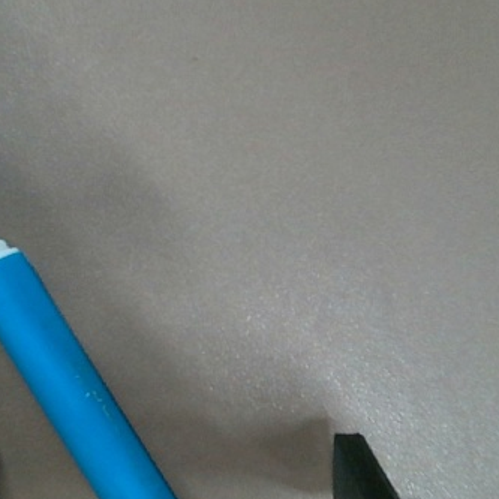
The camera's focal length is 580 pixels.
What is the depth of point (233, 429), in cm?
14.6
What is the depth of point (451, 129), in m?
0.159
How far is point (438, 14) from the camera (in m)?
0.162
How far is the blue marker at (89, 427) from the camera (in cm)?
12.5
